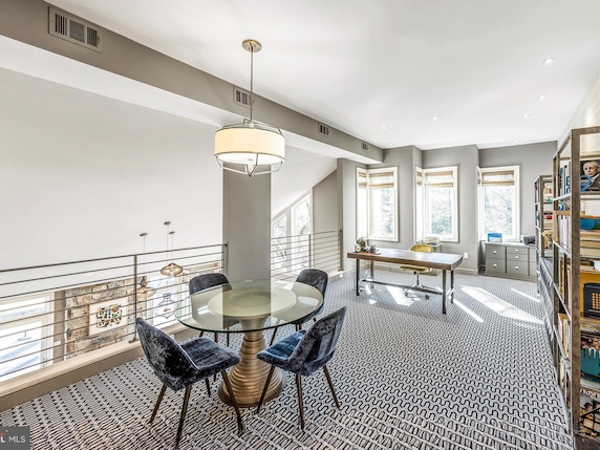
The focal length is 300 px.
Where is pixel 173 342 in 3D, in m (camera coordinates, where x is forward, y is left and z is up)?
(1.72, 0.74, -0.68)

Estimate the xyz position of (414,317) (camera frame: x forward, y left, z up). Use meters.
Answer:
(3.96, -1.50, -1.21)

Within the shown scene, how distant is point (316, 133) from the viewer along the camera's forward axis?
444cm

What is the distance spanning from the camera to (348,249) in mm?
6399

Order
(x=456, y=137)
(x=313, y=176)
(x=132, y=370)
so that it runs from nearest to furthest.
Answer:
(x=132, y=370)
(x=456, y=137)
(x=313, y=176)

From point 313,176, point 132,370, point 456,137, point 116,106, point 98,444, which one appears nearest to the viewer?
point 98,444

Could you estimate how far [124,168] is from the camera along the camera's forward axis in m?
3.94

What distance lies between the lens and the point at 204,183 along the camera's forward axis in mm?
5178

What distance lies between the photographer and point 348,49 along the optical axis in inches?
98.8

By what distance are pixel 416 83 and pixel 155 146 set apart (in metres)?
3.27

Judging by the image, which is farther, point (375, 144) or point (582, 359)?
point (375, 144)

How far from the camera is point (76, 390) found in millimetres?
2362

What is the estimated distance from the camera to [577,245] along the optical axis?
1.76 meters

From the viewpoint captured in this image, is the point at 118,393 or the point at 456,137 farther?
the point at 456,137

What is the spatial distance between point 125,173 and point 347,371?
371 centimetres

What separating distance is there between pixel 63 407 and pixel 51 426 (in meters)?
0.20

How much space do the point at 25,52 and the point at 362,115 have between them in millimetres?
3621

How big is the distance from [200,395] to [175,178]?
133 inches

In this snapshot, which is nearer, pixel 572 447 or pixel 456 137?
pixel 572 447

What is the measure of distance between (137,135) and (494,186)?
271 inches

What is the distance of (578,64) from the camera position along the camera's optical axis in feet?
9.30

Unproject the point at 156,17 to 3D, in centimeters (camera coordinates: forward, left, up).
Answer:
(205, 100, 144)

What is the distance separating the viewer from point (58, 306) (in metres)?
5.79
